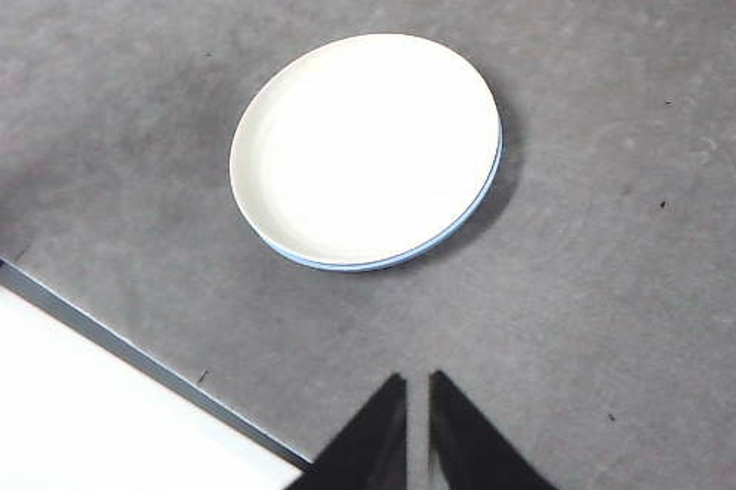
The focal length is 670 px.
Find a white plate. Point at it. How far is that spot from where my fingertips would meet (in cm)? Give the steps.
Where the fingertips would meet: pixel (419, 394), depth: about 12.3 cm
White plate: pixel (368, 147), depth: about 51.2 cm
Ahead = object depth - fingertip depth = 51.2 - 12.3 = 38.9 cm
Right of the fingertips: about -3.7 cm
Down from the fingertips: about -9.7 cm
Total distance = sqrt(ahead^2 + right^2 + down^2) = sqrt(38.9^2 + (-3.7)^2 + (-9.7)^2) = 40.3 cm
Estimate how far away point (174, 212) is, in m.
0.539
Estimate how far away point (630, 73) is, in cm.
50.3
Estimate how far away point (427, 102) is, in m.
0.513
